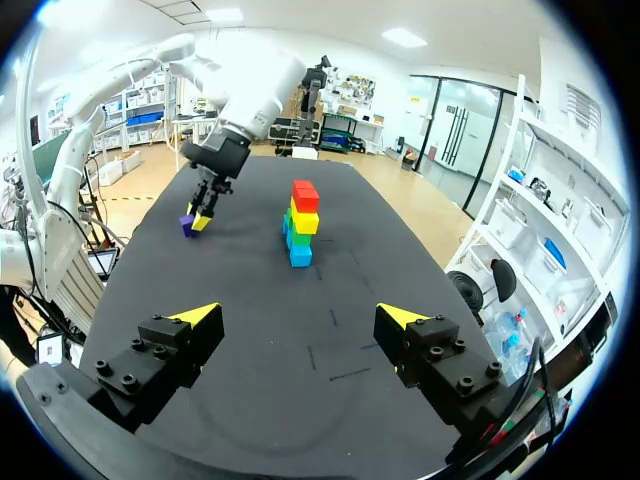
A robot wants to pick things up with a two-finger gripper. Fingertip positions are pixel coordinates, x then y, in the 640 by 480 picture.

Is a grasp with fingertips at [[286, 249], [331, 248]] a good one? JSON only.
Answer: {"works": false, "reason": "misses"}

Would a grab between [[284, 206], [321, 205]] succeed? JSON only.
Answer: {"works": true}

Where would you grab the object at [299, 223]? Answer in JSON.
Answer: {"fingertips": [[289, 208], [320, 210]]}

